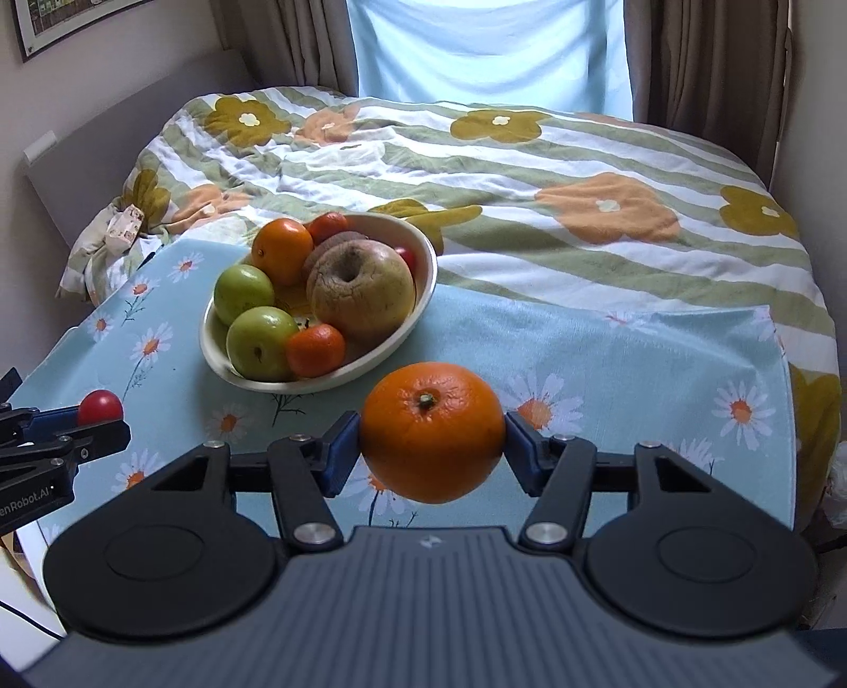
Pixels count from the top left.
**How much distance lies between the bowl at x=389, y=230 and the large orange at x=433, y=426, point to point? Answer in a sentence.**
The distance of the bowl at x=389, y=230 from the large orange at x=433, y=426 is about 25.9 centimetres.

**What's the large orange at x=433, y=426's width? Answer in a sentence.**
The physical width of the large orange at x=433, y=426 comes out to 4.6 centimetres.

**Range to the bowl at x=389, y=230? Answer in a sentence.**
The distance between the lens and the bowl at x=389, y=230 is 34.4 centimetres.

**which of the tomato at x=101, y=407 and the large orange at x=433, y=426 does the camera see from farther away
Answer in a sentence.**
Between the tomato at x=101, y=407 and the large orange at x=433, y=426, the one lying at greater depth is the tomato.

